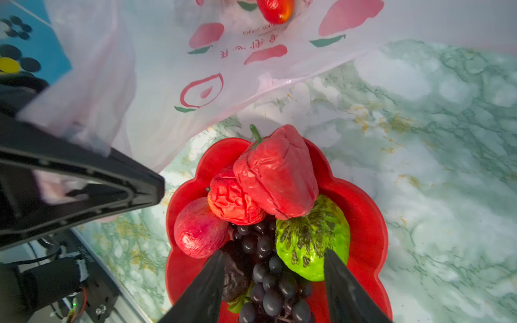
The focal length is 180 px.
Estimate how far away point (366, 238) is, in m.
0.170
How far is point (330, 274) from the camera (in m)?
0.083
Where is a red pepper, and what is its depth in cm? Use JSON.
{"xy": [273, 171], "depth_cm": 13.5}
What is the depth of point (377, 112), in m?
0.209
